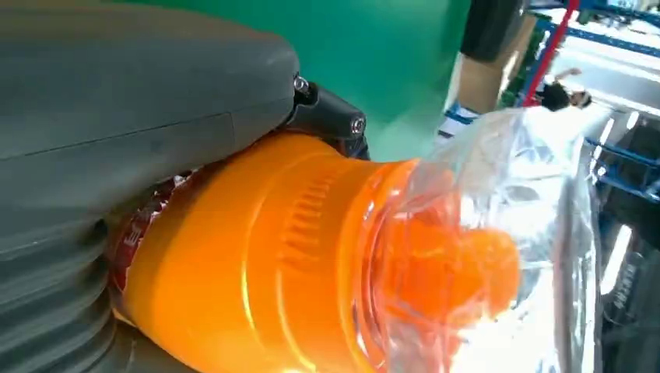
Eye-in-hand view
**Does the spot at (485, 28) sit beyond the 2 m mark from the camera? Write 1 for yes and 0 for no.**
0

